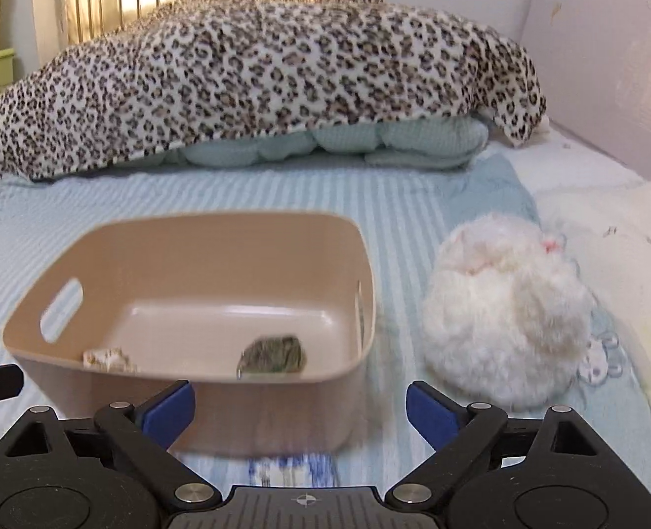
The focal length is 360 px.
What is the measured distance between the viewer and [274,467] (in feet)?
0.774

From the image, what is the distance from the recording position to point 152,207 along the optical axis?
62.0cm

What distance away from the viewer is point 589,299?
23.6cm

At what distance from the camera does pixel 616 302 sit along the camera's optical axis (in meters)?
0.363

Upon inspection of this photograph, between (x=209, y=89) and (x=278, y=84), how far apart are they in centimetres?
13.7

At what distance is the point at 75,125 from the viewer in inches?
26.51

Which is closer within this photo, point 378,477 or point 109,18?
point 378,477

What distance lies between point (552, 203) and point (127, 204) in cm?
77.1

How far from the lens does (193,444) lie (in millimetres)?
242

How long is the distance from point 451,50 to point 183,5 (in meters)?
1.246

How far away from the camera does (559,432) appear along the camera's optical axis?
7.4cm

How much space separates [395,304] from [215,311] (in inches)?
7.96

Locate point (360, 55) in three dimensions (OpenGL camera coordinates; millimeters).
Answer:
(71, 404, -627)

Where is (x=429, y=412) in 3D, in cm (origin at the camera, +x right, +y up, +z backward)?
(3.4, -4.7, -10.9)

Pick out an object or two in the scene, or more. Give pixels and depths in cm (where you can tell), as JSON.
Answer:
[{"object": "white plush toy", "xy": [506, 319], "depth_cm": 28.1}, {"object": "floral cloth scrunchie", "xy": [108, 360]}, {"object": "leopard-print blanket", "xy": [249, 77], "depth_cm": 64.2}, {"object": "striped bed sheet", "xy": [407, 211], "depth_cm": 60.7}]

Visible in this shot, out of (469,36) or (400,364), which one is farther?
(469,36)

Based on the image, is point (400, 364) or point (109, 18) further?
point (109, 18)

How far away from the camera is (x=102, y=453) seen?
7.0 centimetres
